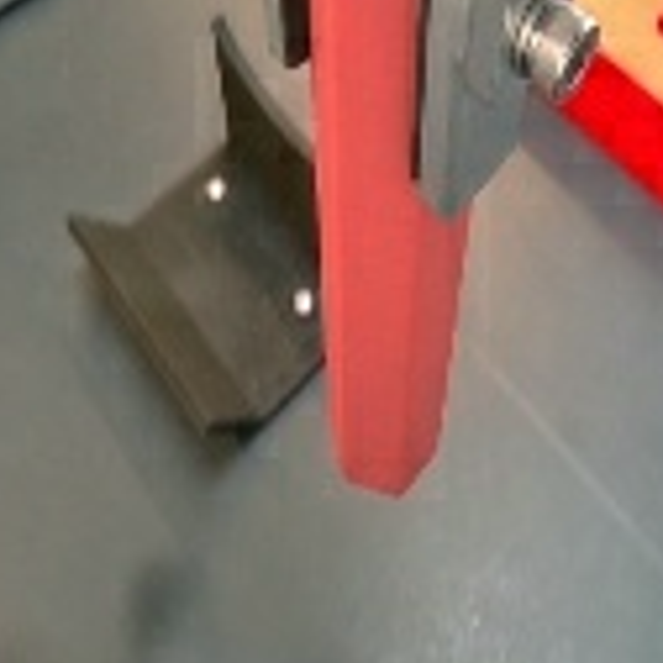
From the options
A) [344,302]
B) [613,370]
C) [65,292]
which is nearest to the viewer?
[344,302]

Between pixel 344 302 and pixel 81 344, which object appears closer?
pixel 344 302

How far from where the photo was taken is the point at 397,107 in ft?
0.436

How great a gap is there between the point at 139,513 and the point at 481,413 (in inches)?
6.55

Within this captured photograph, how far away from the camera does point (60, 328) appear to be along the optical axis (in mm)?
432

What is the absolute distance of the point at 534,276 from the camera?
43.3 centimetres

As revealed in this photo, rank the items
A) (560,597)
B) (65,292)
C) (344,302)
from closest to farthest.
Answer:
1. (344,302)
2. (560,597)
3. (65,292)

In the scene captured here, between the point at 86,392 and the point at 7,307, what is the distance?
0.063 m

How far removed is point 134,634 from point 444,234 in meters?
0.261

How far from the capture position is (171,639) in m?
0.366

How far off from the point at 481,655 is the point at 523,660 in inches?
0.70

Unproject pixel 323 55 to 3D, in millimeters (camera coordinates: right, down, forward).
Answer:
(-1, -34, 131)

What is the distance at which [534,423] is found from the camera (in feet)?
1.310

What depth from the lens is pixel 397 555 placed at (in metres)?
0.377

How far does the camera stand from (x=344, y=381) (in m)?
0.196

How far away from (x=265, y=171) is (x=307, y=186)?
4.3 centimetres

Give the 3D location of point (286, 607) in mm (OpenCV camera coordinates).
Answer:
(-19, 91, 369)

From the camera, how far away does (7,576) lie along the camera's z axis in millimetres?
380

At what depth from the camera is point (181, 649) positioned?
36.4 cm

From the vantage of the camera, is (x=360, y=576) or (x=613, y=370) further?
(x=613, y=370)

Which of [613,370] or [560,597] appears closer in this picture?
[560,597]

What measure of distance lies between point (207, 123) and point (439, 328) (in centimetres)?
33.0

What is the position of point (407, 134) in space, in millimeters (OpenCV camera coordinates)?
(13, -25, 136)
